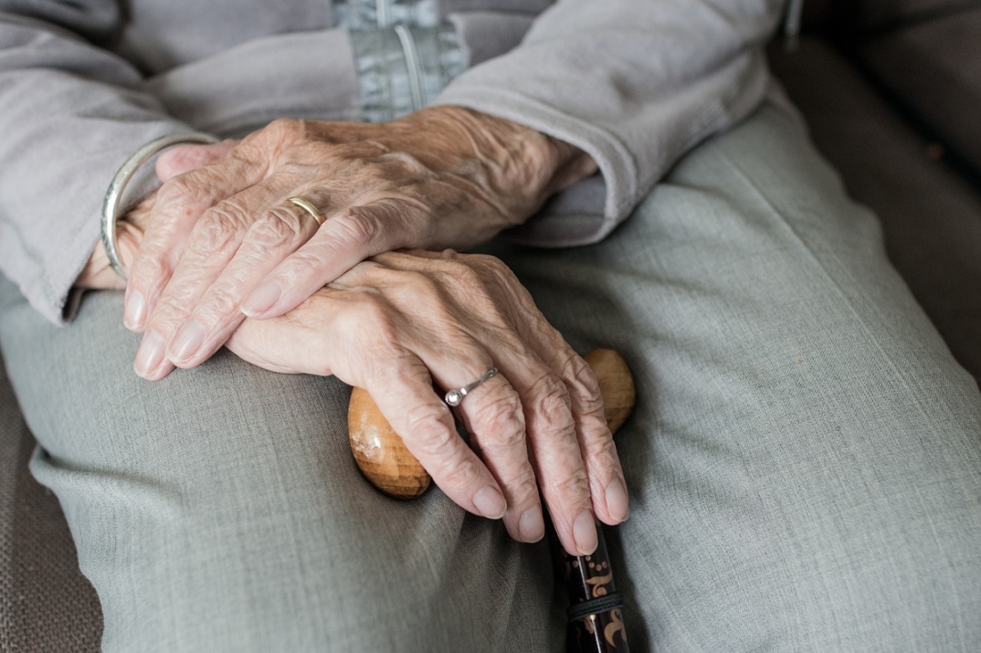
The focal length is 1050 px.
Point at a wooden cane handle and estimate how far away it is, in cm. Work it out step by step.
Position in the image: (408, 468)
Opposite edges: (355, 457), (632, 383)
Apparent span = √((632 - 355)² + (457 - 383)²) = 287 px
True span ≈ 11.6 cm
Distance from the camera = focal length × true span / apparent span = 1050 × 11.6 / 287 = 42.4 cm
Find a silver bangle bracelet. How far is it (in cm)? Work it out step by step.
Position in the image: (126, 177)
Opposite edges: (102, 244), (171, 134)
Apparent span = √((171 - 102)² + (244 - 134)²) = 130 px
True span ≈ 5.9 cm
Distance from the camera = focal length × true span / apparent span = 1050 × 5.9 / 130 = 47.7 cm
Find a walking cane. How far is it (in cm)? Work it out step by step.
Position in the image: (577, 570)
Opposite edges: (356, 387), (621, 596)
Apparent span = √((621 - 356)² + (596 - 387)²) = 337 px
True span ≈ 14.3 cm
Distance from the camera = focal length × true span / apparent span = 1050 × 14.3 / 337 = 44.6 cm
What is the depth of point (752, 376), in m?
0.472
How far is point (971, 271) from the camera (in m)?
0.625
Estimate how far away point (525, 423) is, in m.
0.432
